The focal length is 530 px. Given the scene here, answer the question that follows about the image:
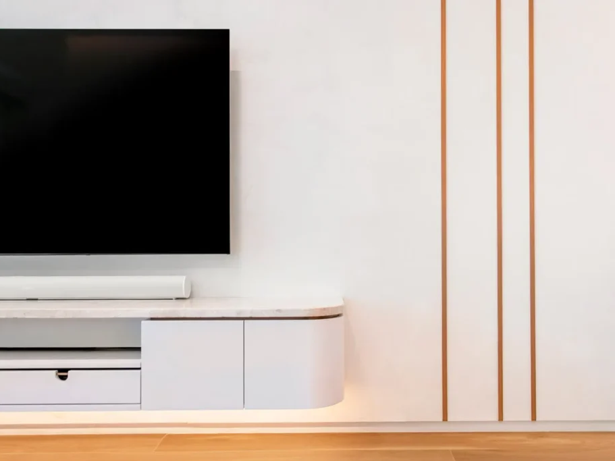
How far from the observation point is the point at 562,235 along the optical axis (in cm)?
199

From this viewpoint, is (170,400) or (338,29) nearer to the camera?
(170,400)

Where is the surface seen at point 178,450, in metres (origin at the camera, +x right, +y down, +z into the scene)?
(-0.45, 0.76, 1.84)

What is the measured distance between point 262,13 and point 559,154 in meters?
1.24

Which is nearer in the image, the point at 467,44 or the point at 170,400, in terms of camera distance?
the point at 170,400

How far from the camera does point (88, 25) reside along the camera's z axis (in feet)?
6.58

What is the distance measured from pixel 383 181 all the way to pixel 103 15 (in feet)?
4.03

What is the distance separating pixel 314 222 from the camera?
6.58ft

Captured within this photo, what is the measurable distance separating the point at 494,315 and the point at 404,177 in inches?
24.2

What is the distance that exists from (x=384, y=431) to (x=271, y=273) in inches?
28.9

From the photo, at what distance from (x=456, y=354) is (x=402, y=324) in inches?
9.0

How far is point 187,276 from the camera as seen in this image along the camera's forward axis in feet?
6.54

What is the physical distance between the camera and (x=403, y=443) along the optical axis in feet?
6.26

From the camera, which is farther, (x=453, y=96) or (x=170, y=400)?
(x=453, y=96)

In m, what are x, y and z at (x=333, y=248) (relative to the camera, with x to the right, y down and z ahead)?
(0.10, 0.07, 2.00)

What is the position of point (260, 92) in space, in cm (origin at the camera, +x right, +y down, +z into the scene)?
(-18, -52, 201)

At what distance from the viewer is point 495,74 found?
200 cm

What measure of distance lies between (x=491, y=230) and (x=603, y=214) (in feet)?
1.38

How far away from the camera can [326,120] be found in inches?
78.9

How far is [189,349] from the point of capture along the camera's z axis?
1.66m

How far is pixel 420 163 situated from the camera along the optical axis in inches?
78.8
